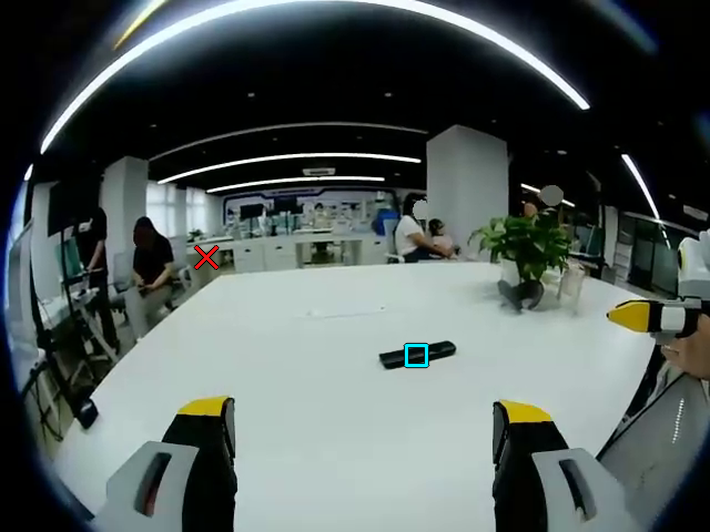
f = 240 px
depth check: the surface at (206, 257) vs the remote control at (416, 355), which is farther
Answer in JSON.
{"answer": "surface at (206, 257)"}
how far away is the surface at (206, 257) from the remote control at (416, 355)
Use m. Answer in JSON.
{"answer_m": 3.40}
